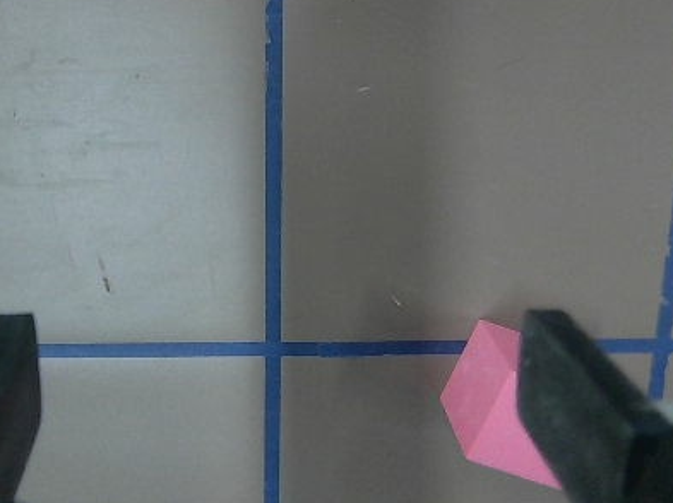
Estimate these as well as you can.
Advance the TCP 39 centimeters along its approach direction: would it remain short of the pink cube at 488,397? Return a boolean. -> False
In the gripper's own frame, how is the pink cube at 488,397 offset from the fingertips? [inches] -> Move 5.2 inches right, 6.4 inches down and 10.2 inches forward.
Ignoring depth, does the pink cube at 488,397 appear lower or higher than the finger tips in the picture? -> The pink cube at 488,397 is lower in the picture.
